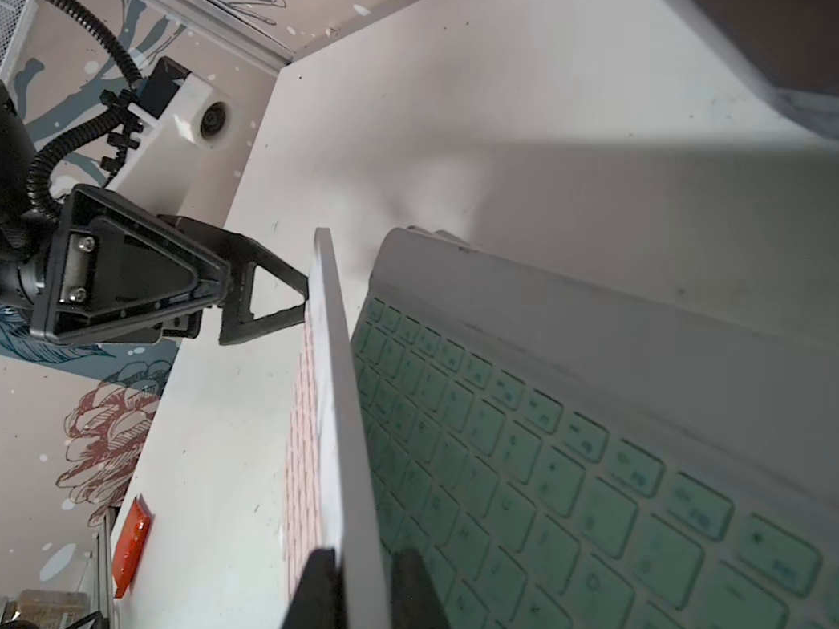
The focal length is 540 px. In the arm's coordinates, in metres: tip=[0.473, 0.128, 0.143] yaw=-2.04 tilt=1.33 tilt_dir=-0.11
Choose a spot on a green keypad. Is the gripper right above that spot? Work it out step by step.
Green keypad: pixel (597, 542)
Spot straight below the gripper: (610, 618)
Offset right in the picture ≈ 0.001 m
Offset up in the picture ≈ 0.016 m
Picture right, in the arm's axes = (cos(yaw), sin(yaw)) = (cos(-2.04), sin(-2.04)) = (-0.452, -0.892)
Picture up, in the arm's axes = (-sin(yaw), cos(yaw)) = (0.892, -0.452)
Move = offset right × picture right + offset up × picture up = 0.001 × (-0.452, -0.892) + 0.016 × (0.892, -0.452) = (0.014, -0.008) m
Target = tip + move = (0.473, 0.128) + (0.014, -0.008) = (0.487, 0.120) m
Distance to move = √(0.014² + (-0.008)²) = 0.016 m
Lined up (within 0.02 m)? 0.016 < 0.02, so yes
